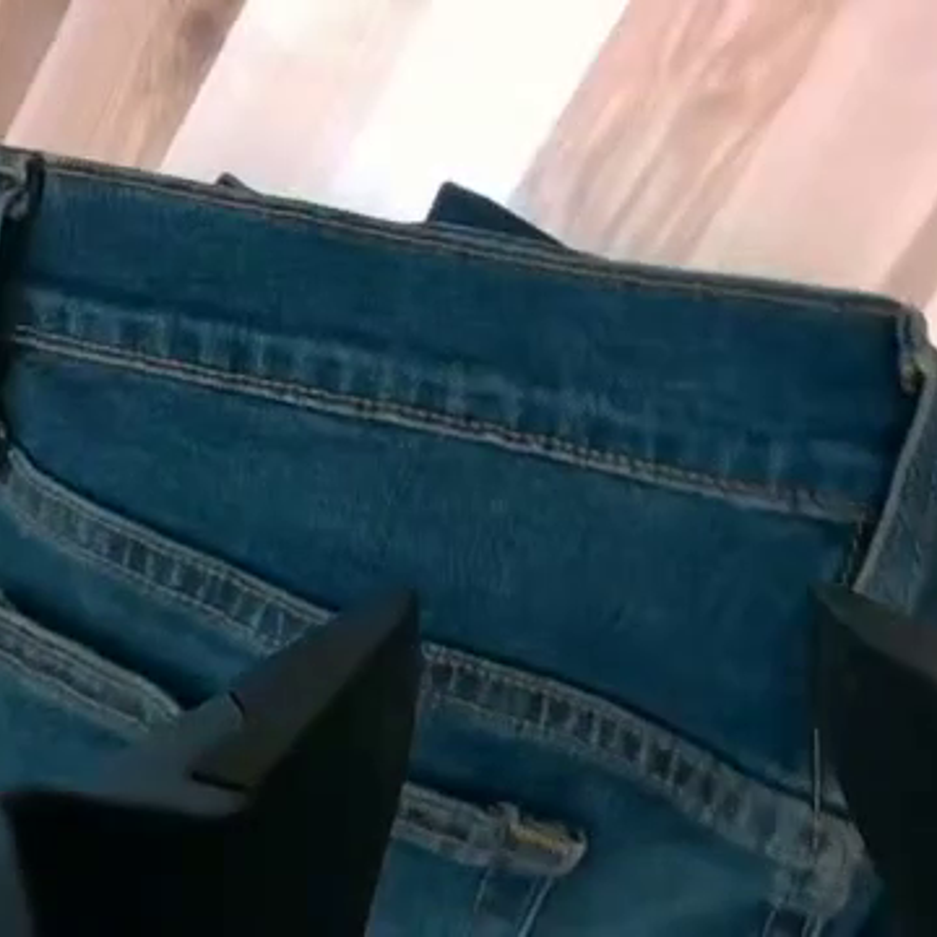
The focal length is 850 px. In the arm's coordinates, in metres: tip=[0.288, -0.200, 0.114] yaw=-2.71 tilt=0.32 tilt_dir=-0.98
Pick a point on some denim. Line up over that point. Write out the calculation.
Denim: pixel (287, 407)
Where the gripper would land: (592, 562)
Gap right in the picture ≈ -0.063 m
Gap up in the picture ≈ 0.032 m
Picture right, in the arm's axes = (cos(yaw), sin(yaw)) = (cos(-2.71), sin(-2.71)) = (-0.908, -0.418)
Picture up, in the arm's axes = (-sin(yaw), cos(yaw)) = (0.418, -0.908)
Move = gap right × picture right + gap up × picture up = -0.063 × (-0.908, -0.418) + 0.032 × (0.418, -0.908) = (0.071, -0.003) m
New position = tip + move = (0.288, -0.200) + (0.071, -0.003) = (0.359, -0.203) m
Distance to move = √(0.071² + (-0.003)²) = 0.071 m
Already lined up (within 0.02 m)? 0.071 ≥ 0.02, so no
